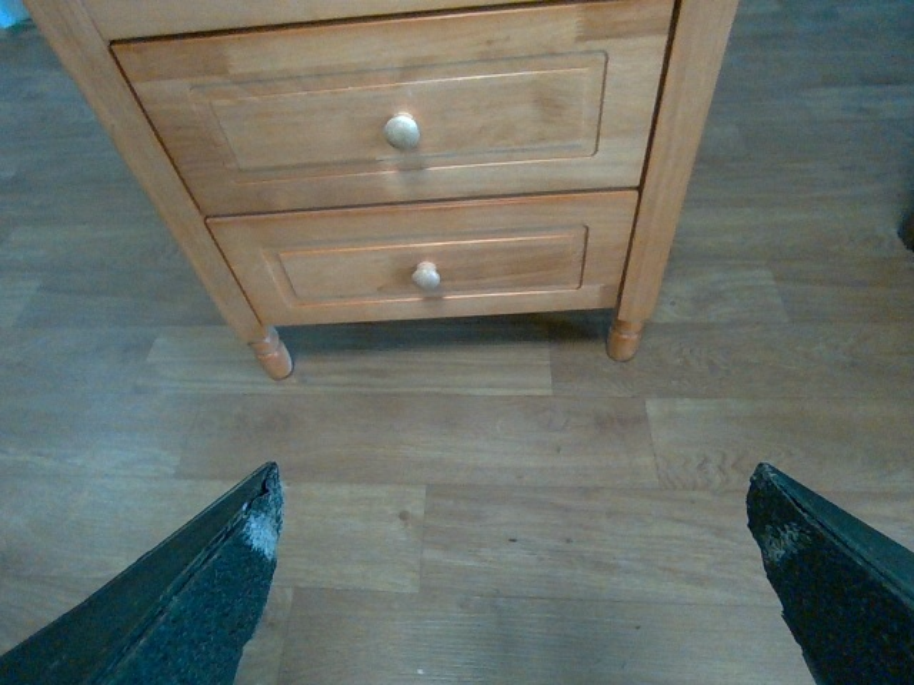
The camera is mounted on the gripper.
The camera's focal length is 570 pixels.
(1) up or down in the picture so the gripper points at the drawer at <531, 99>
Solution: up
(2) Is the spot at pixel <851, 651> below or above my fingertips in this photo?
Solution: below
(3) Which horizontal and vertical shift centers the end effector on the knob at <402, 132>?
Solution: left by 49 mm, then up by 2 mm
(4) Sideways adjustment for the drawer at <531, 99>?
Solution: right by 43 mm
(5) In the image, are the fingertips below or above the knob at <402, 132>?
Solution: below
